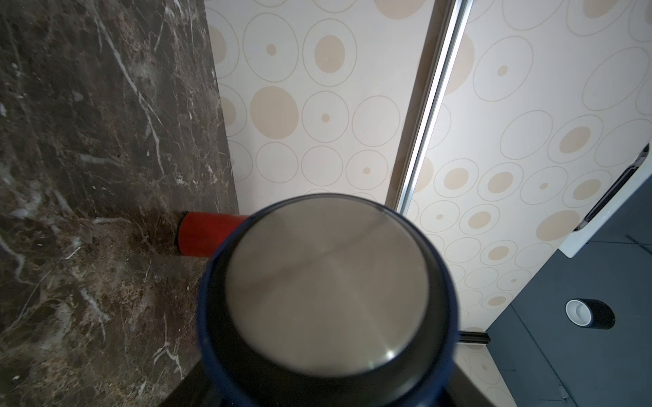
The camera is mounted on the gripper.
Prompt: Is the camera closer to the spot at (146, 254) than to the spot at (431, 27)? Answer yes or no.
Response: Yes.

Prompt: How far away does the spot at (382, 158) sit from the point where this was shot?
Response: Maybe 21.7 in.

Prompt: depth of the spot at (194, 273)
Response: Approximately 15.0 in.

